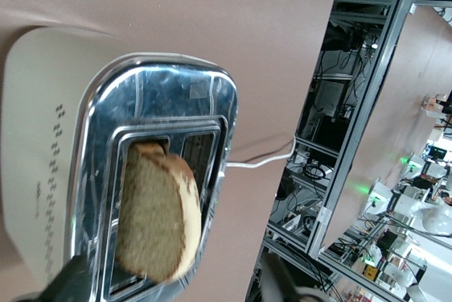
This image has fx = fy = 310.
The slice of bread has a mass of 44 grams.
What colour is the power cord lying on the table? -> The power cord is white.
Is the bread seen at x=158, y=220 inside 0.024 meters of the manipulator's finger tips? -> No
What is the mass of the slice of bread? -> The slice of bread has a mass of 44 grams.
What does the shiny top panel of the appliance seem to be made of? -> It seems to be made of polished metal.
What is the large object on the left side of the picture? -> A toaster
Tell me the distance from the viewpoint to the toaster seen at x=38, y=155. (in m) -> 0.229 meters
